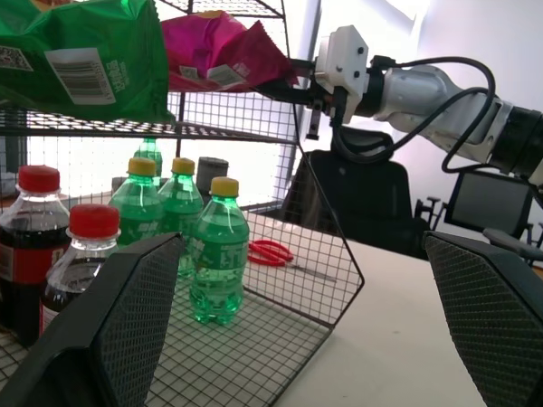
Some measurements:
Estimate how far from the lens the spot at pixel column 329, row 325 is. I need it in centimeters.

41 centimeters

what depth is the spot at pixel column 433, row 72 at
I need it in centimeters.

34 centimeters

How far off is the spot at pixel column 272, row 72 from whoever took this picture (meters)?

0.32 meters

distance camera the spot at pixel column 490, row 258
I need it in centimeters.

8 centimeters

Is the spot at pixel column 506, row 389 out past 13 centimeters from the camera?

nope

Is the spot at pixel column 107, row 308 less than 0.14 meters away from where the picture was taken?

yep

